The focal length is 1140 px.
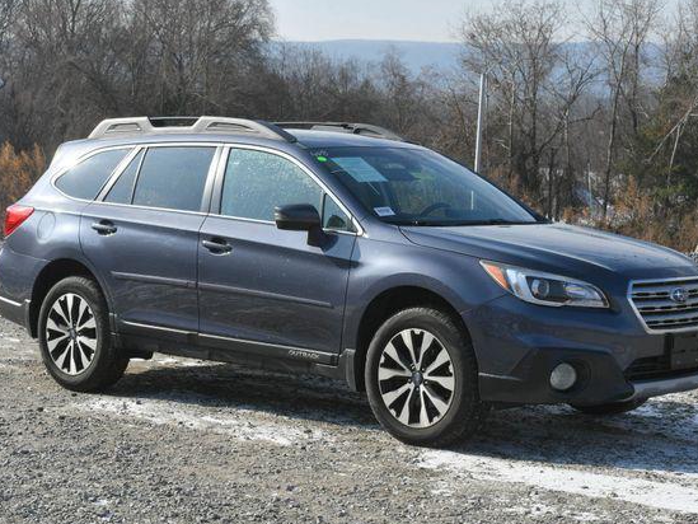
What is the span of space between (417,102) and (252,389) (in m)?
69.5

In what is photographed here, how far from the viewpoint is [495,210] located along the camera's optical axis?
7.00m

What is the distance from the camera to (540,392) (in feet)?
18.4

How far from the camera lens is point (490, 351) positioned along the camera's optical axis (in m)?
5.66

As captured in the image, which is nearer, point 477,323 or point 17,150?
point 477,323

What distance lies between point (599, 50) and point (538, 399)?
69.6 meters

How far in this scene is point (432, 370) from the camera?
5871mm

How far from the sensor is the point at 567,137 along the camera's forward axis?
72.7 m

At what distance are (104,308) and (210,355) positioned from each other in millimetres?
898

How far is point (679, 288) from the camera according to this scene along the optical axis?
19.3 ft

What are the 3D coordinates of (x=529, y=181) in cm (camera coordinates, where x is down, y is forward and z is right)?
(-484, 6847, 1082)

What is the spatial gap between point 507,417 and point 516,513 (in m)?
2.14

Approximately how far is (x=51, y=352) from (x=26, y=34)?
69395 mm

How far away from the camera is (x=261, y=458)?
5.77m

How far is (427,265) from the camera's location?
231 inches

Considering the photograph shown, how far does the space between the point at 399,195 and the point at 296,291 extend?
0.83 meters

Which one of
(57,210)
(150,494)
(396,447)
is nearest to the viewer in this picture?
(150,494)

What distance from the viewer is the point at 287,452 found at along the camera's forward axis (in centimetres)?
592

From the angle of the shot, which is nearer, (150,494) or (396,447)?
(150,494)

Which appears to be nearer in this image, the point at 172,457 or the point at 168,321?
the point at 172,457

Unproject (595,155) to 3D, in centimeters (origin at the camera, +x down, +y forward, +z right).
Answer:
(-684, 7361, 1590)

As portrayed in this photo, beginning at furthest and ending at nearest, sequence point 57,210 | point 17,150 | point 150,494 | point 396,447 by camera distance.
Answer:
1. point 17,150
2. point 57,210
3. point 396,447
4. point 150,494

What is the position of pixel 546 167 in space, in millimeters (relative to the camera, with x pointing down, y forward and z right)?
(-5991, 72267, 12464)
